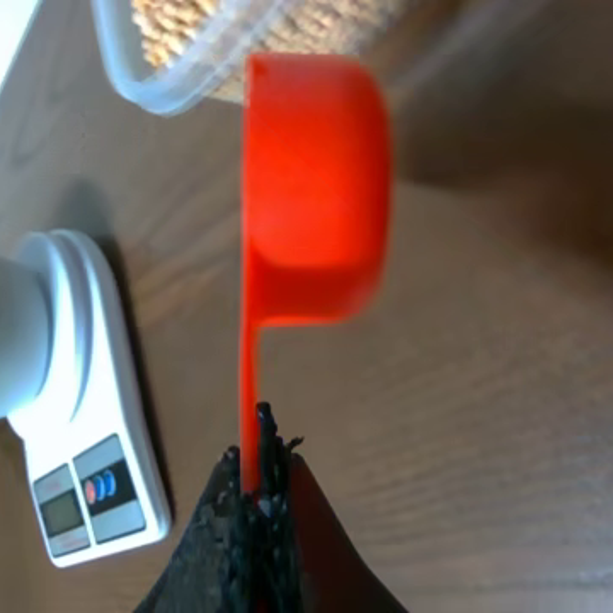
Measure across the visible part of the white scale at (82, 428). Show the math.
Actual size ≈ 20.8 cm
Opposite edges: (34, 234), (109, 554)
Apparent size = sqrt((109 - 34)^2 + (554 - 234)^2) = 329 px
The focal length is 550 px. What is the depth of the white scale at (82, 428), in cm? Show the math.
Distance = focal length * actual size / apparent size = 550 * 20.8 / 329 = 34.8 cm
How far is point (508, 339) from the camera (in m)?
0.174
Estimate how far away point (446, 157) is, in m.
0.192
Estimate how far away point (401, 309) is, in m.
0.203
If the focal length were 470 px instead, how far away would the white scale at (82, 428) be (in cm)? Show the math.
Distance = focal length * actual size / apparent size = 470 * 20.8 / 329 = 29.7 cm
